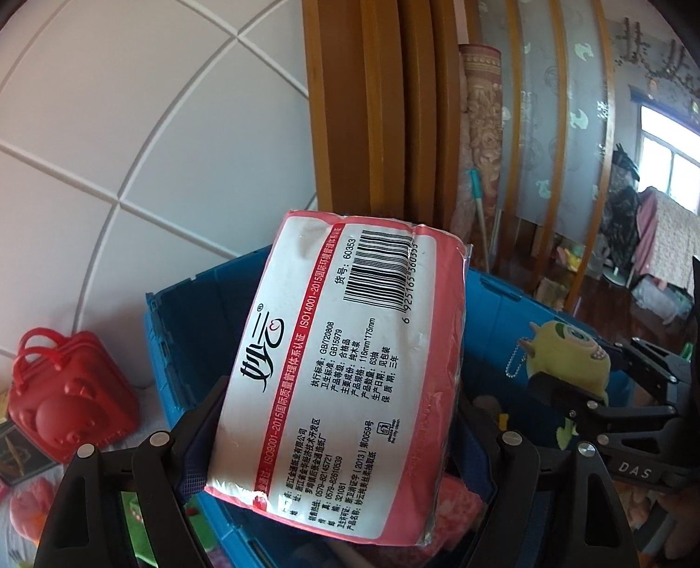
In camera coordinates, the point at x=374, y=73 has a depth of 51.6 cm.
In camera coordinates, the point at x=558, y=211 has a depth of 102.2 cm.
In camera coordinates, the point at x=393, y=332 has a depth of 8.6 cm.
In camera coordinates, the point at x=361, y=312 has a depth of 8.9 cm.
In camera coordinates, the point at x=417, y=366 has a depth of 8.1 cm.
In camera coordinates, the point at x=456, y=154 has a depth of 81.0 cm.
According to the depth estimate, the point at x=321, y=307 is 9.1 cm from the camera.
